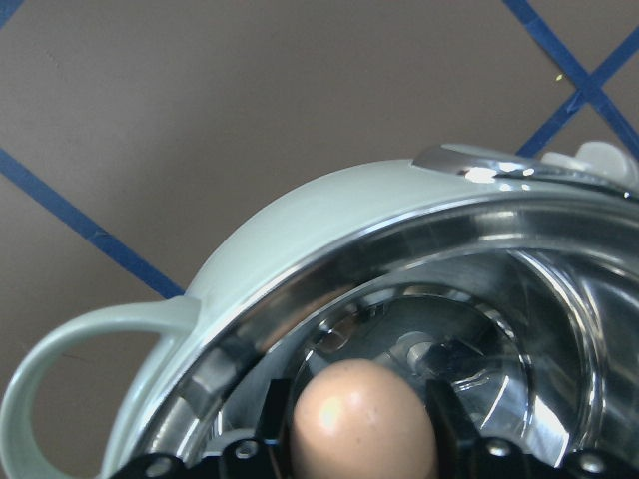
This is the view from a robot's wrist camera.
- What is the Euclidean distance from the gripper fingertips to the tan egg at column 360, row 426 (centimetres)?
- My estimate: 3.2 centimetres.
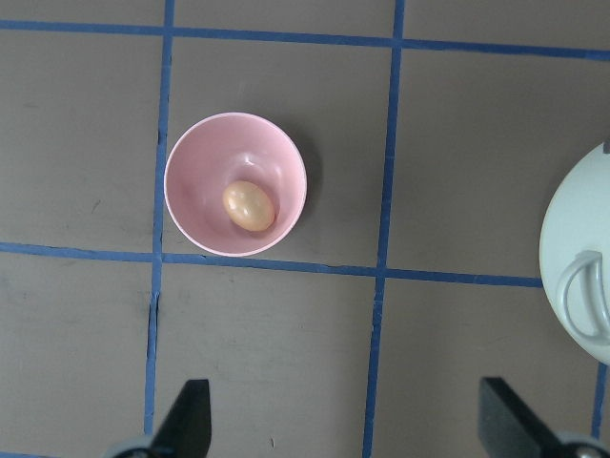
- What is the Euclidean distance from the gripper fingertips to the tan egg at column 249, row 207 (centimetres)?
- My estimate: 28.8 centimetres.
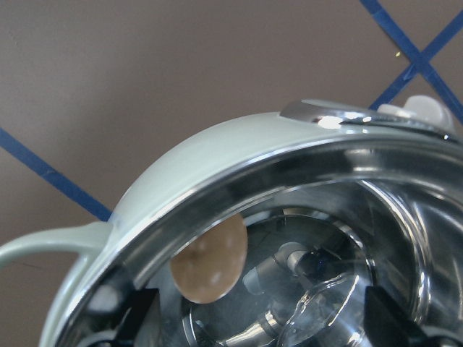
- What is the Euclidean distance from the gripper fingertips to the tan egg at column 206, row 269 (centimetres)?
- My estimate: 2.9 centimetres.
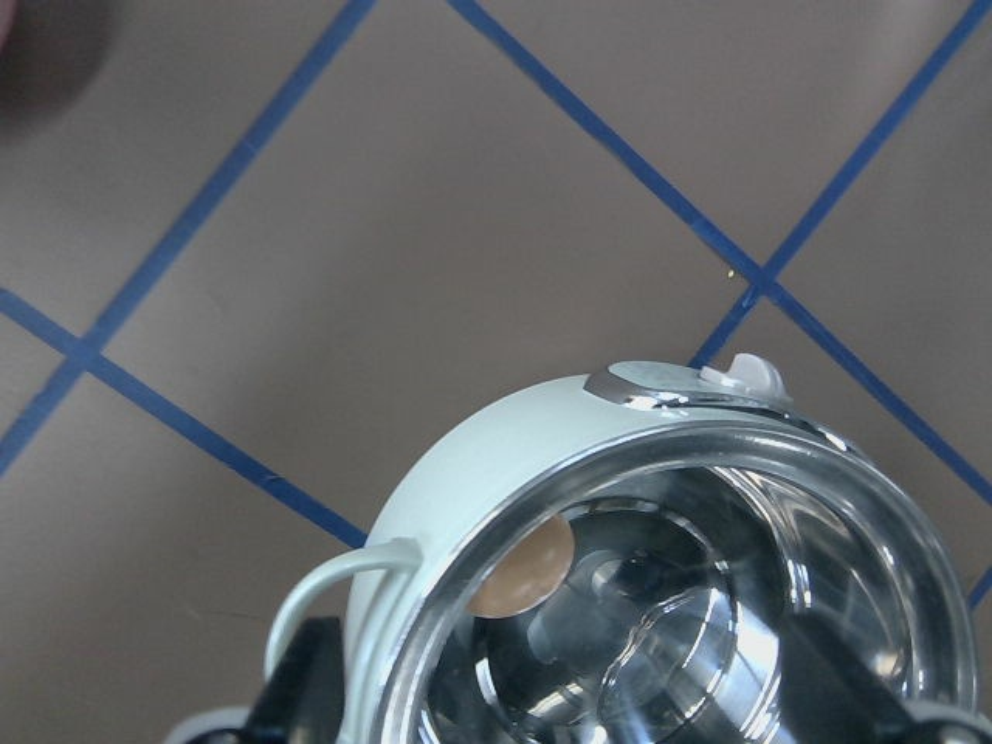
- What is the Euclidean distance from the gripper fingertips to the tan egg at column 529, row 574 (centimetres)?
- My estimate: 15.2 centimetres.
